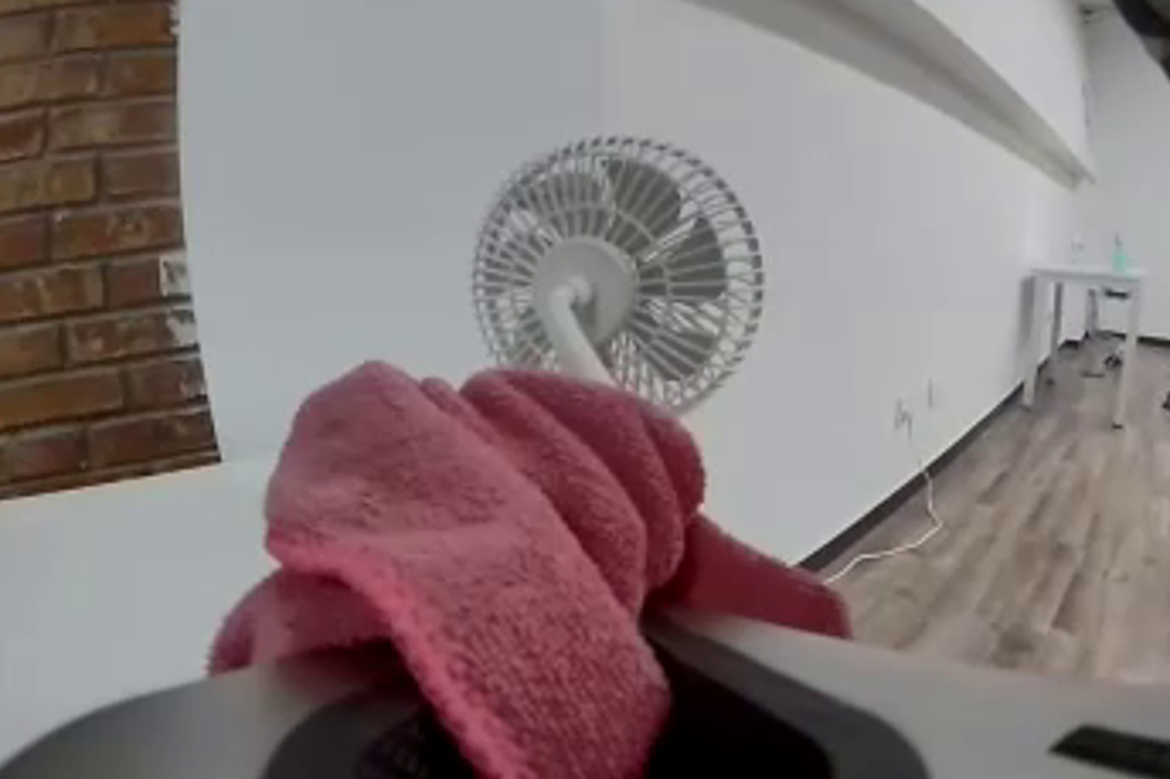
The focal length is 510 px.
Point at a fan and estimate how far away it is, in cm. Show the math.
Location: (613, 253)
Opposite edges: (484, 226), (760, 303)
Size in pixels = √((760 - 484)² + (303 - 226)²) = 287 px
True size ≈ 13.3 cm
Distance from the camera = focal length · true size / size in pixels = 510 · 13.3 / 287 = 23.6 cm
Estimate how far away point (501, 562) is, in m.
0.078
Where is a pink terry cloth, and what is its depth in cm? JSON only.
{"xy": [501, 525], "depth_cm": 8.5}
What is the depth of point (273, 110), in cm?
36.3
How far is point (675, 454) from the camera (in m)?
0.110
